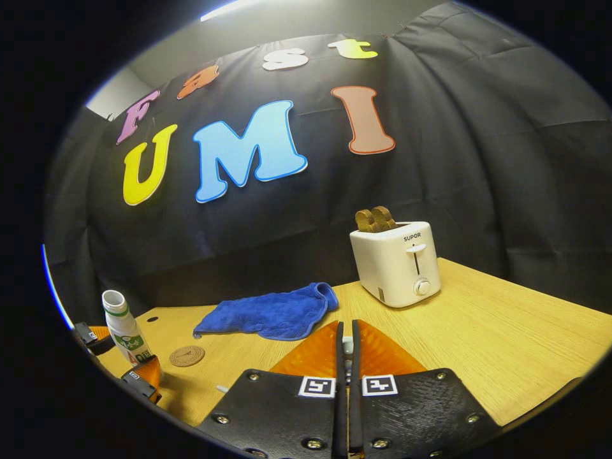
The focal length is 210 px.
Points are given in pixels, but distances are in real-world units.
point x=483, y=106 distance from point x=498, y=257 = 54.8 centimeters
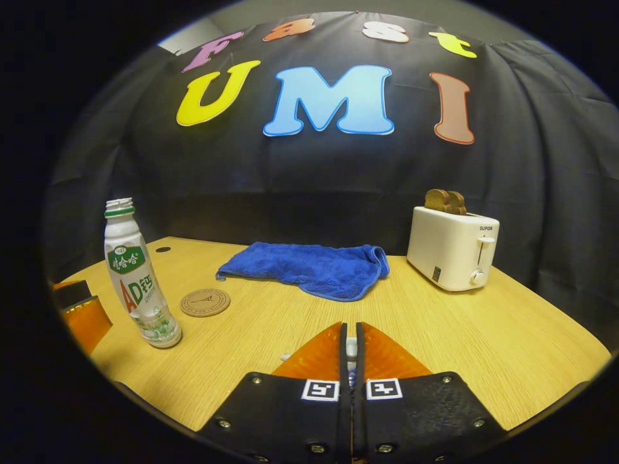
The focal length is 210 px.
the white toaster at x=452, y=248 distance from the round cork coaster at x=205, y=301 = 44.8 centimeters
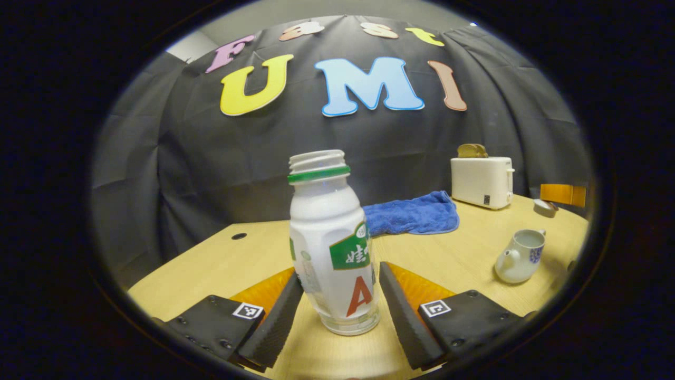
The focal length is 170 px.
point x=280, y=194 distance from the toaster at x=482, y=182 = 67.2 centimeters
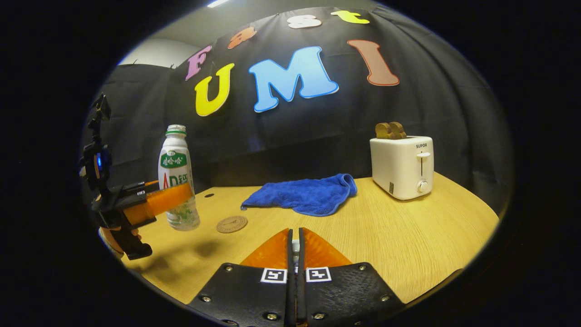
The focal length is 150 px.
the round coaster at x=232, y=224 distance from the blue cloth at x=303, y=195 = 22.4 centimeters
